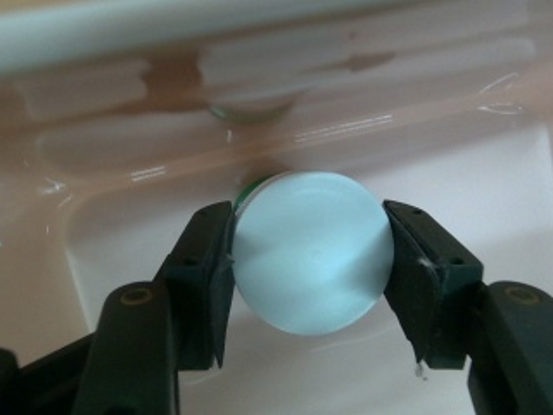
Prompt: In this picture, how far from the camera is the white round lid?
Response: 9.0 cm

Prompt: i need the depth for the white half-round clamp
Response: Not in view

